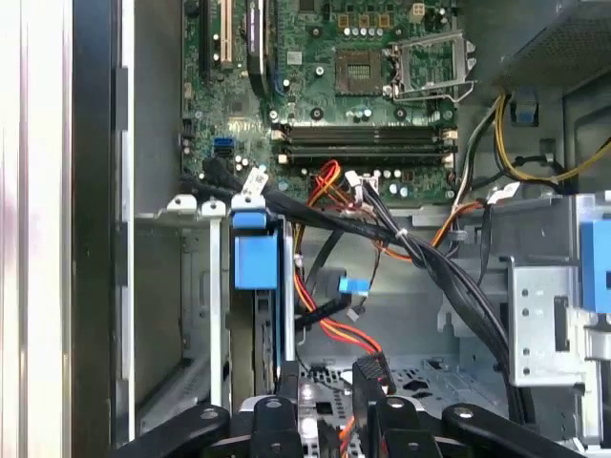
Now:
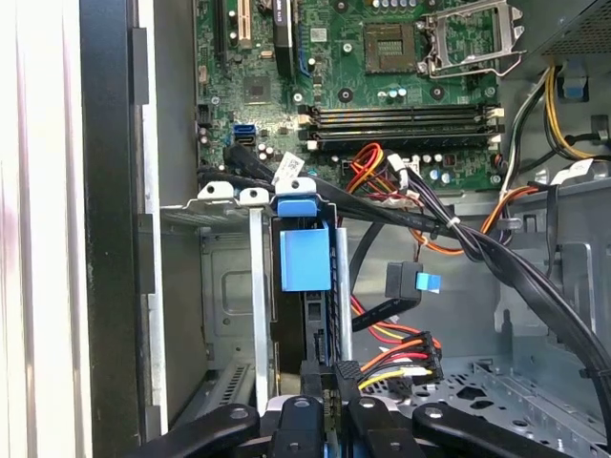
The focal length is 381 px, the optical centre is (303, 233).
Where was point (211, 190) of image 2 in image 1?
[178, 202]
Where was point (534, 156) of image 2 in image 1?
[486, 174]
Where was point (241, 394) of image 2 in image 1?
[208, 379]
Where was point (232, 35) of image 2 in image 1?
[215, 57]
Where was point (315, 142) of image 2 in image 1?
[285, 157]
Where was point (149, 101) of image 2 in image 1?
[128, 128]
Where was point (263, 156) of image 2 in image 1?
[238, 167]
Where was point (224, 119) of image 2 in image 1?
[206, 132]
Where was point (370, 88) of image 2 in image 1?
[340, 108]
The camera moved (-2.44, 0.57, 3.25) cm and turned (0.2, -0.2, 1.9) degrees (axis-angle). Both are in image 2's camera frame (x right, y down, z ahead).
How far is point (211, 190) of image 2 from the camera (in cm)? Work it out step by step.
Same point in image 1: (178, 202)
Lens distortion: small
Without the rotation = (178, 202) rotated by (-0.2, 0.2, -1.9) degrees = (179, 208)
Disparity in x = 179 − 211 = -32 px
Pixels from centre = 179 − 303 = -124 px
Depth = (focal length × move right − pixels from centre × move ahead) / disparity = (381 × (-2.44) − (-124) × 3.25) / (-32) = (-929.64 − (-403)) / (-32) = -526.64 / (-32) = 16.5 cm
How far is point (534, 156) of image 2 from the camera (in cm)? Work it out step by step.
Same point in image 1: (486, 174)
Lens distortion: small
Without the rotation = (486, 174) rotated by (-0.2, 0.2, -1.9) degrees = (485, 169)
Disparity in x = 485 − 534 = -49 px
Pixels from centre = 485 − 303 = 182 px
Depth = (focal length × move right − pixels from centre × move ahead) / disparity = (381 × (-2.44) − 182 × 3.25) / (-49) = (-929.64 − 591.5) / (-49) = -1521.14 / (-49) = 31.0 cm
